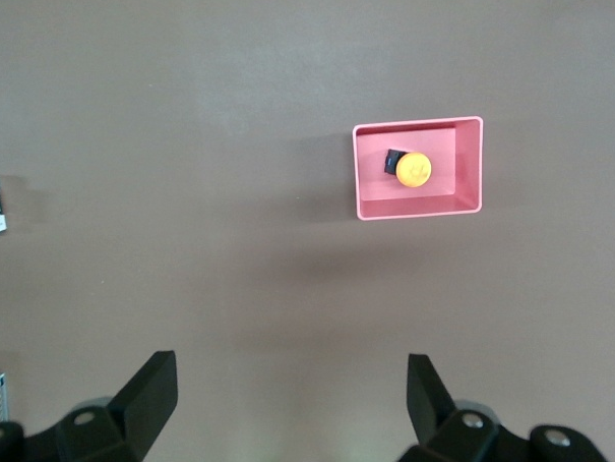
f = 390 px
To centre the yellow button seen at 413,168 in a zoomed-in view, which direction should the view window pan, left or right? right
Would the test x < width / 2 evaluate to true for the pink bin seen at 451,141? no
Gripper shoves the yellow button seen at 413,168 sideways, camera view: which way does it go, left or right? right
